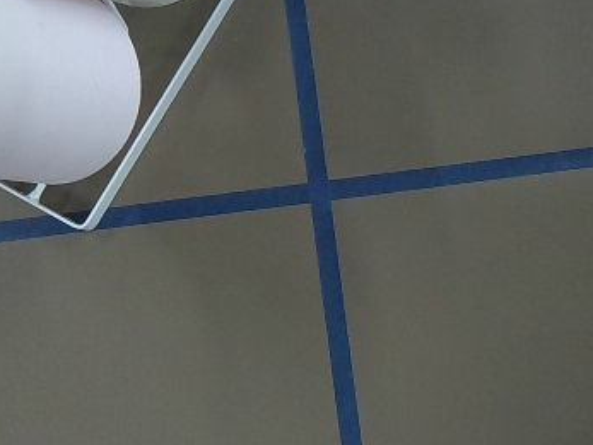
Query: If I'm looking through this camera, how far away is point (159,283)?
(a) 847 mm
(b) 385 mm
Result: (b) 385 mm
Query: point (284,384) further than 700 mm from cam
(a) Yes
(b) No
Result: (b) No
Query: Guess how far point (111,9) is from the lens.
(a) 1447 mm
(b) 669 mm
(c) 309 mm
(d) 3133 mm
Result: (c) 309 mm
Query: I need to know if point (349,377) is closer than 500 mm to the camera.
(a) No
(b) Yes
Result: (b) Yes
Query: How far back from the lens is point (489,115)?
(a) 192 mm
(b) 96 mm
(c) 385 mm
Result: (c) 385 mm
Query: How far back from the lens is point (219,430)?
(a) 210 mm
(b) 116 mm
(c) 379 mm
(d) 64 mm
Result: (c) 379 mm
